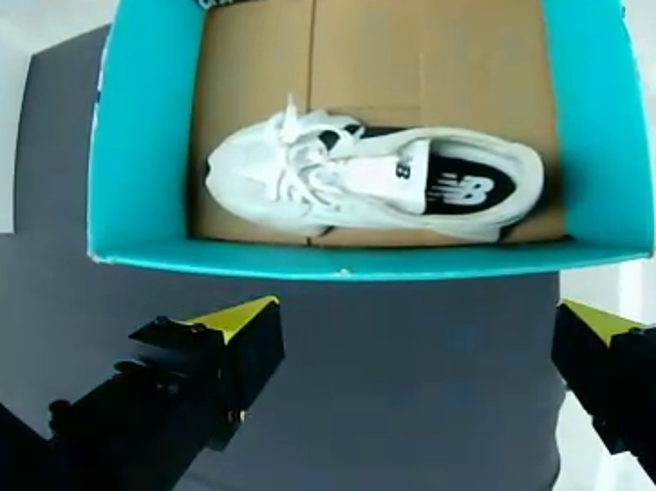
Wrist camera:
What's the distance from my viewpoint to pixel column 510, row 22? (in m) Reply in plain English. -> Relative to the camera, pixel column 510, row 22 sits at a depth of 0.314 m.
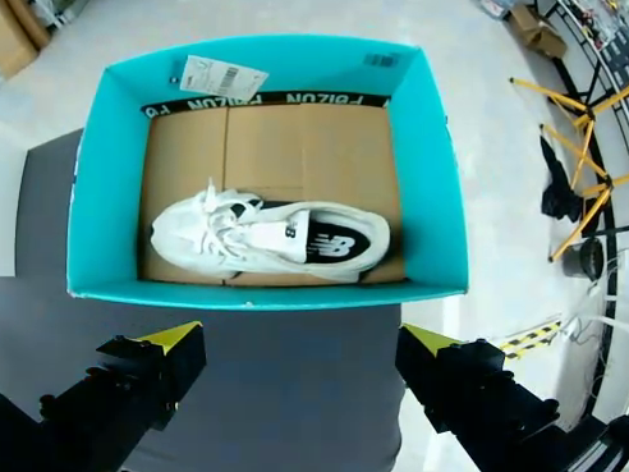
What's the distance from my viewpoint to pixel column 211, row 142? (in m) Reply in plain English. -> Relative to the camera, pixel column 211, row 142 sits at a depth of 0.370 m.
